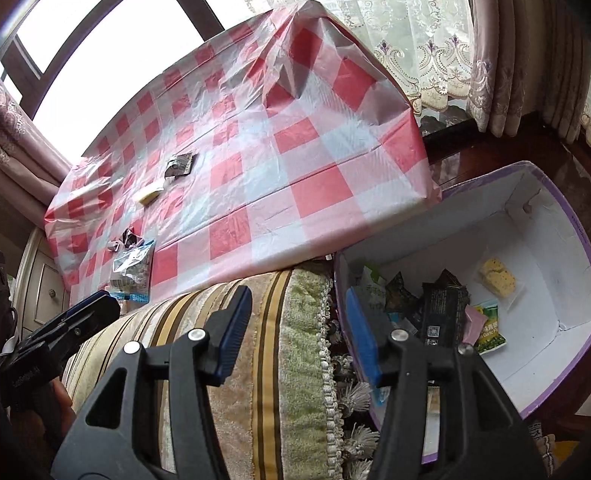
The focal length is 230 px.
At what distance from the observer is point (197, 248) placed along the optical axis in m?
0.268

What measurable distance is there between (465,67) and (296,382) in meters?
1.286

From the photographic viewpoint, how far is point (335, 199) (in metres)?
0.223

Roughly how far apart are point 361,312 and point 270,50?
448mm

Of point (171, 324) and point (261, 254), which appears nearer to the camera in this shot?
point (171, 324)

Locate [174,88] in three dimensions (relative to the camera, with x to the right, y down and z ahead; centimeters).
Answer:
(-33.3, -40.6, 46.8)

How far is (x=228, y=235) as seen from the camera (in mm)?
257

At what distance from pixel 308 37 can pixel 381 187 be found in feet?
0.851

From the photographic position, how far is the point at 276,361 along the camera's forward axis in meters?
0.134

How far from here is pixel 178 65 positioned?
1.473 feet

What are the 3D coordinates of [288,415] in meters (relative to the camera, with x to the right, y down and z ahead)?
(-0.005, 0.103, 0.107)

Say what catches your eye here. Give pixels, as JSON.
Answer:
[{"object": "clear blue-edged snack bag", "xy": [131, 272]}, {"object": "box", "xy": [534, 367]}]

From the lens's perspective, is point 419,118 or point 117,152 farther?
point 419,118

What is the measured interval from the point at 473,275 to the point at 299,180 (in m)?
0.272

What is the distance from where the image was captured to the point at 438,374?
0.061 metres

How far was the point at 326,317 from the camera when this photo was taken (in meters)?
0.176

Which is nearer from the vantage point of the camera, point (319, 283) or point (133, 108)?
point (319, 283)

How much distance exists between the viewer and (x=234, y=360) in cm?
8.1
